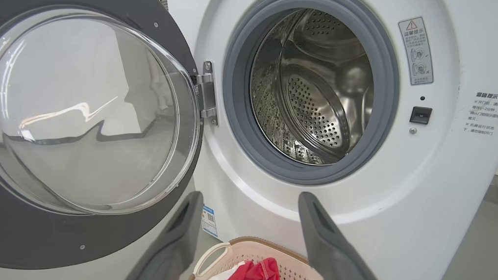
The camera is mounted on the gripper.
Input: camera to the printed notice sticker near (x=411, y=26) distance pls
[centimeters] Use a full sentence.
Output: The printed notice sticker near (x=411, y=26) appears at a camera distance of 28.1 cm.
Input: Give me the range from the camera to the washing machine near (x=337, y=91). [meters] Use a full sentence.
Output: The distance from the camera to the washing machine near (x=337, y=91) is 0.696 m.
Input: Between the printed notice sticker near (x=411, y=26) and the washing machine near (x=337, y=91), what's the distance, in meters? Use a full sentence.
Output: The vector from the printed notice sticker near (x=411, y=26) to the washing machine near (x=337, y=91) has a length of 0.423 m.
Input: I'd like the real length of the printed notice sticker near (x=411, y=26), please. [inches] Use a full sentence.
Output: Tip to tip, the printed notice sticker near (x=411, y=26) measures about 3.1 in.
